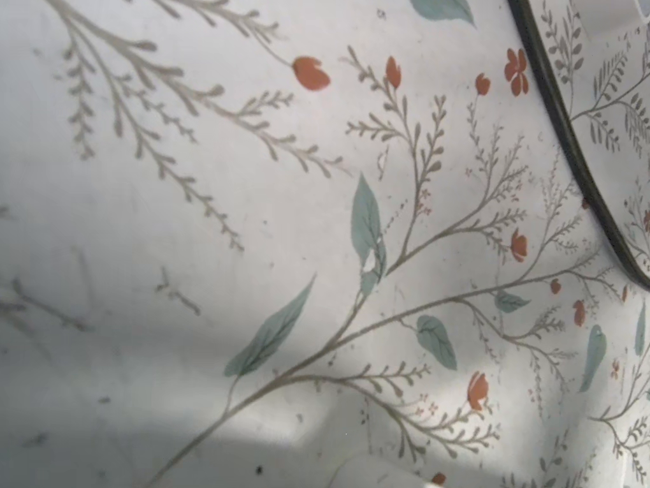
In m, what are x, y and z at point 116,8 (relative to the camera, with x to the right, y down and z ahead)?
(-0.036, -0.039, 0.086)

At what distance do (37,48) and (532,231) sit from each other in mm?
153

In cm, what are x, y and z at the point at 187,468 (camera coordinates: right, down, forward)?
(-2.7, 4.2, 8.6)

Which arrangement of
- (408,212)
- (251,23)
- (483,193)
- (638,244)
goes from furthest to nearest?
1. (638,244)
2. (483,193)
3. (408,212)
4. (251,23)

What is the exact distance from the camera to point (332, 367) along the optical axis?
0.348 feet

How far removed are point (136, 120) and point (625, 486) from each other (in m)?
0.27

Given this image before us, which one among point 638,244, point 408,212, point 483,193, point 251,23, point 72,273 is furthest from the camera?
point 638,244

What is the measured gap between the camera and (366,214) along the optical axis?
11.5 cm

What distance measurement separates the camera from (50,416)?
7.6cm

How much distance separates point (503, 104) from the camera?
152mm

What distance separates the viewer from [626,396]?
205 millimetres

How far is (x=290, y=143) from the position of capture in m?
0.10

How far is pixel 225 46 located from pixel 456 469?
0.418 ft

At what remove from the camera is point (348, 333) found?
0.360 feet

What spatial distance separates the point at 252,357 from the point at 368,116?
0.07 m

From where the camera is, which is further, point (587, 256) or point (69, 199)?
point (587, 256)

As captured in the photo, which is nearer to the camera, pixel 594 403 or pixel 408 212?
pixel 408 212

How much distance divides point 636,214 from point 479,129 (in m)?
0.14

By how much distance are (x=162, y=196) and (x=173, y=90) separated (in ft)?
0.06

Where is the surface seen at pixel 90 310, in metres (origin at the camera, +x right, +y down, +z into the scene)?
(-0.040, 0.011, 0.080)

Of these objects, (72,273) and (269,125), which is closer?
(72,273)

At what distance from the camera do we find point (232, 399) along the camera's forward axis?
9.2cm

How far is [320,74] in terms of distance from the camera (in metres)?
0.11
